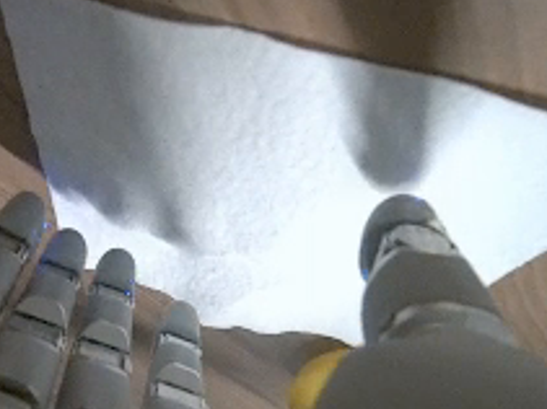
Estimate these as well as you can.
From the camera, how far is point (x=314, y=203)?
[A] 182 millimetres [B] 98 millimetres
A
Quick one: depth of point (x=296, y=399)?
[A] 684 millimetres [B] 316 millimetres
B
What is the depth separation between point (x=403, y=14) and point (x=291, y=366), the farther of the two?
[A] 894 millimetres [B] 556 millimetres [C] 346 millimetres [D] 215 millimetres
D
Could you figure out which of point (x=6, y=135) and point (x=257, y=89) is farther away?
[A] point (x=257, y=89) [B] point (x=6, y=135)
B
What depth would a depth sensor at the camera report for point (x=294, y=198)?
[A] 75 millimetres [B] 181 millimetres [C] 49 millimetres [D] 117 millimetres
B
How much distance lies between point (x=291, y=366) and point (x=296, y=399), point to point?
28 millimetres.
